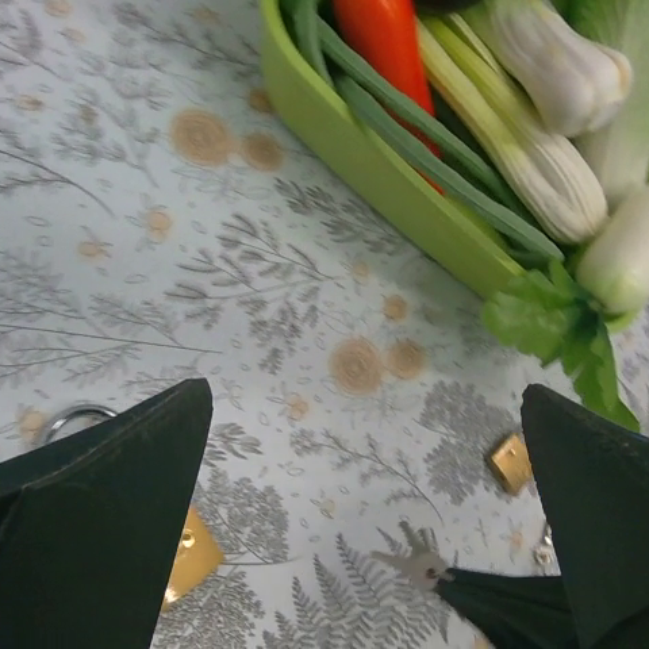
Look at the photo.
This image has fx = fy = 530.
Q: Someone directly in front of the camera, looking back at it, wants to face the small brass padlock at (x=511, y=463). Should they turn left or right?
A: left
Q: After applying np.flipud to the image, which would appear lower, the small brass padlock at (x=511, y=463) or the key at (x=414, y=564)?
A: the small brass padlock
